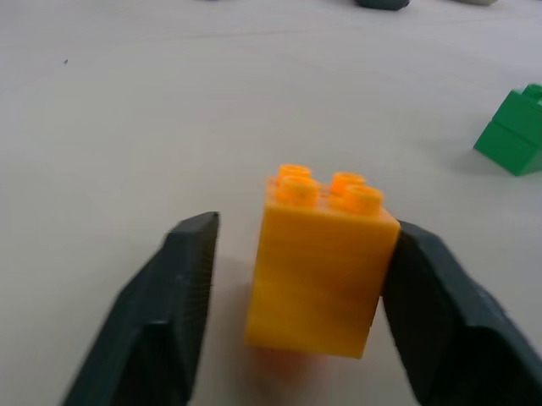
Before I do anything, I need to know how wide the orange cube is. Report lengths in mm. Tell me briefly. I'd estimate 32 mm.
